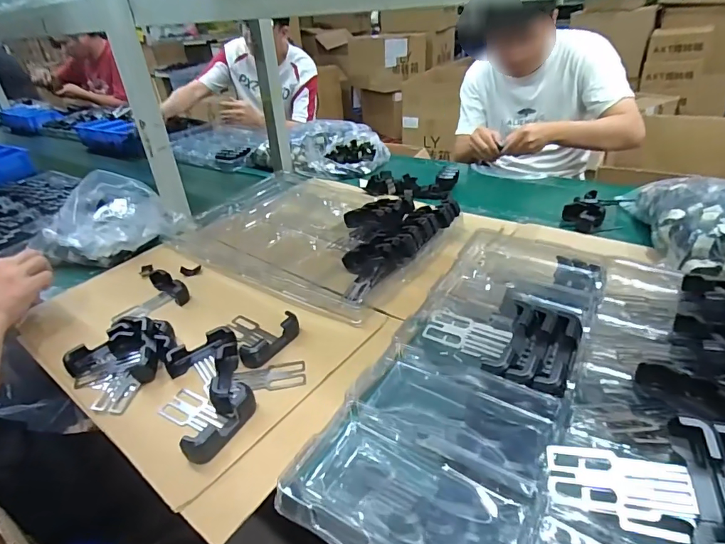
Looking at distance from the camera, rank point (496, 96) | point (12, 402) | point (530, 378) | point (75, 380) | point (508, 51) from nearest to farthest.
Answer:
point (530, 378)
point (75, 380)
point (12, 402)
point (508, 51)
point (496, 96)

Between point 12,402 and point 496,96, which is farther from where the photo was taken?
point 496,96

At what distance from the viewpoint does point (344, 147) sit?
1.27 meters

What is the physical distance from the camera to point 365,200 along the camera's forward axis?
101.3 cm

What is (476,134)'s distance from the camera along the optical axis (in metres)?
1.17

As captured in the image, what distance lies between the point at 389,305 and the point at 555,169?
968mm

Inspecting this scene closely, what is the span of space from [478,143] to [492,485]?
37.63 inches

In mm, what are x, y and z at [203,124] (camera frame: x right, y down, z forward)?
(-613, -563, 1621)

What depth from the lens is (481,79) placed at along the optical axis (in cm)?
138.4

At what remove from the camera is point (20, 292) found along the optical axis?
0.60m

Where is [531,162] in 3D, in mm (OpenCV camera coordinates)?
(535, -349, 1400)

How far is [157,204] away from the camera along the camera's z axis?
34.92 inches

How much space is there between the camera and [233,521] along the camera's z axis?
0.41m

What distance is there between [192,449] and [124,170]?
1353 millimetres

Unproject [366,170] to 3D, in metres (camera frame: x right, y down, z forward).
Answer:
(0.007, -0.275, 1.168)

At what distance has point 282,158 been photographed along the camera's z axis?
113.8 cm

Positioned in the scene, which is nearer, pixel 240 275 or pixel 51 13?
pixel 240 275

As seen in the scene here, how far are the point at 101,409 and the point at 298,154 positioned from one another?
2.843ft

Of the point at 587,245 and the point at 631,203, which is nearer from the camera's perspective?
the point at 587,245

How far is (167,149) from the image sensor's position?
2.873 feet

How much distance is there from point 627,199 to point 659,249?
0.580 feet

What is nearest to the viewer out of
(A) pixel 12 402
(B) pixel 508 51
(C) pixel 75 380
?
(C) pixel 75 380

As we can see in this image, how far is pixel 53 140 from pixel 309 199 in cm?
134.6
